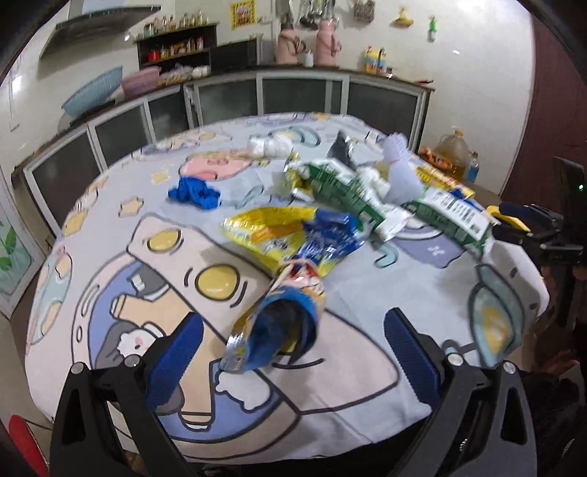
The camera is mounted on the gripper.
Pixel (x=487, y=253) or pixel (x=280, y=282): which one is farther away from the camera?
Pixel (x=487, y=253).
Guess how far pixel (x=382, y=120) is from the lens. Use mm.
1160 millimetres.
is the camera less than 500 millimetres away from pixel (x=413, y=105)
Nope.
